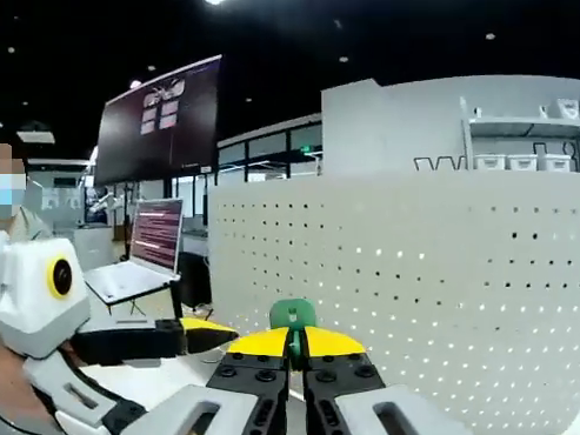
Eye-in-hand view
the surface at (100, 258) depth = 303.5 cm
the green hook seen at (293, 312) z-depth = 12.4 cm
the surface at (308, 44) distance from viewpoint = 211.5 cm
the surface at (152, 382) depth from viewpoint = 34.6 cm
